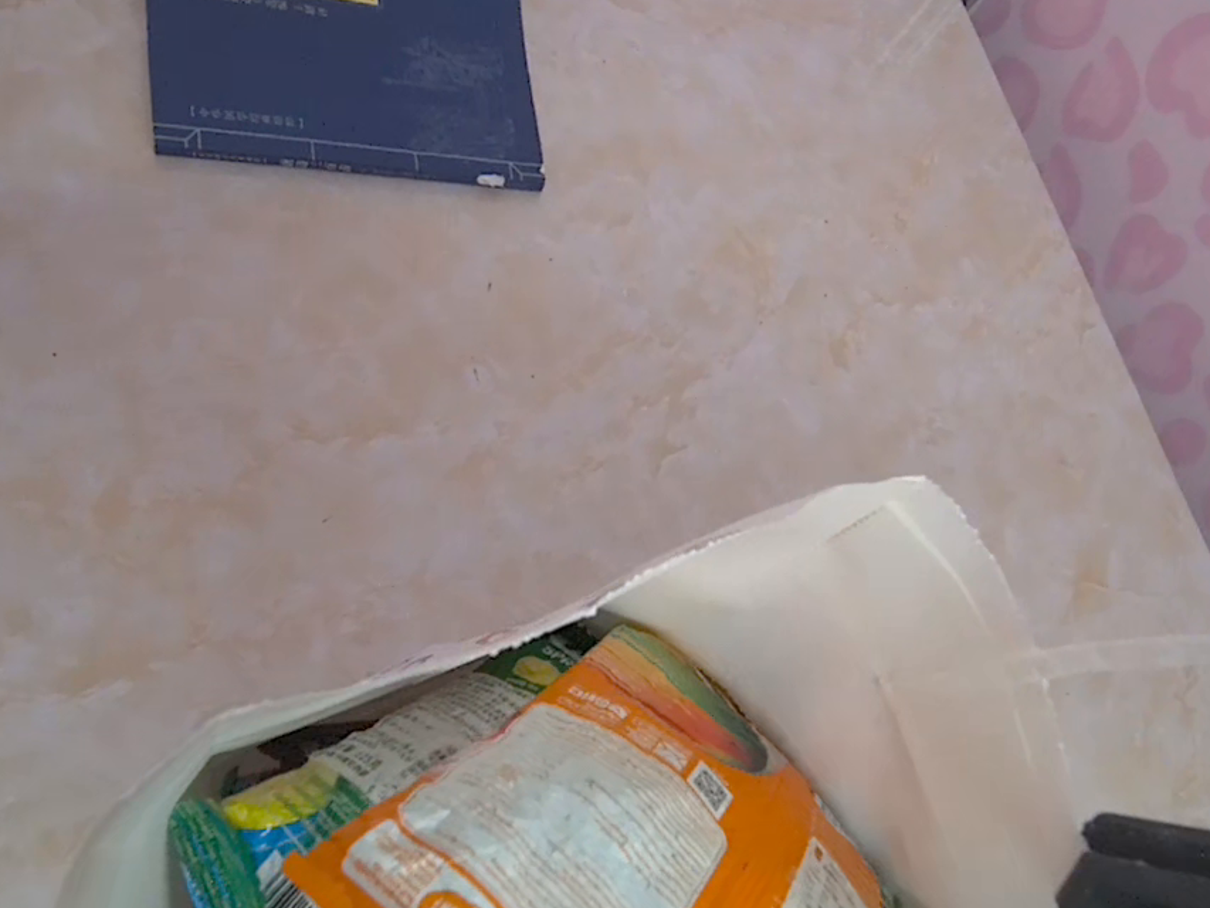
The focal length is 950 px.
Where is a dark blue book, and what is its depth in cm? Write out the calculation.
Location: (332, 29)
Endpoints: (148, 11), (524, 49)
Size in pixels = sqrt((524 - 148)**2 + (49 - 11)**2) = 378 px
Real size ~ 17.9 cm
Distance from the camera = focal length * real size / size in pixels = 950 * 17.9 / 378 = 45.0 cm
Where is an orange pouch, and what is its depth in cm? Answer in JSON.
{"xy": [616, 874], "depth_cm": 20.4}
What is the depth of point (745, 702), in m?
0.279
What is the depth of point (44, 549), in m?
0.368
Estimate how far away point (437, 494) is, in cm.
43.9
